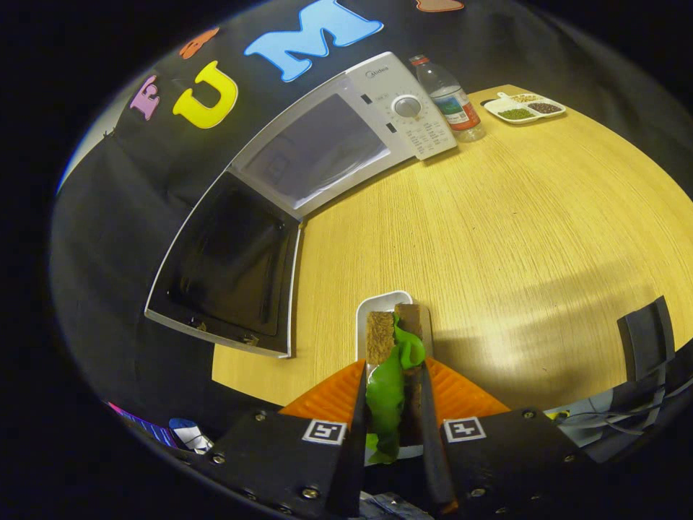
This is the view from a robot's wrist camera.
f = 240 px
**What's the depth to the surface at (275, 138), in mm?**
It's 362mm away.

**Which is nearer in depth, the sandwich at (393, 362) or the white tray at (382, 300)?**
Pretty sure it's the sandwich.

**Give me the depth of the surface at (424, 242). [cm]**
I'd estimate 30.3cm.

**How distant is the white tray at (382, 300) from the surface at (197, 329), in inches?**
About 9.9in.

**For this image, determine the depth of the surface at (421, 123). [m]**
Roughly 0.298m from the viewpoint.

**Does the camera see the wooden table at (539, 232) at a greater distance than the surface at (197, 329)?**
no

